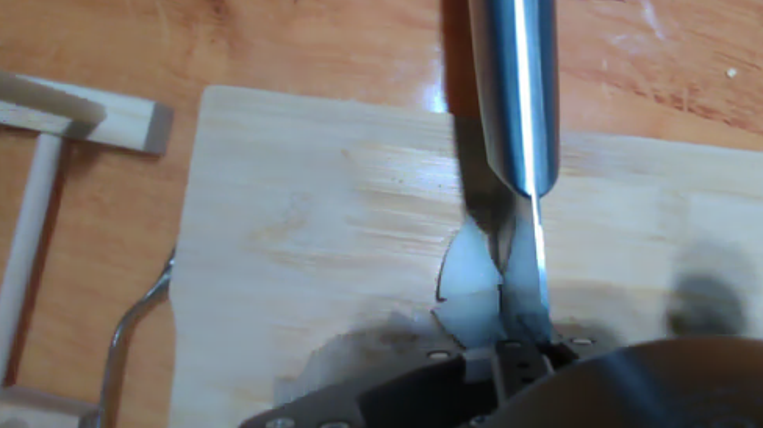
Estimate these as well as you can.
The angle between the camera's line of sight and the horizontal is 86 degrees.
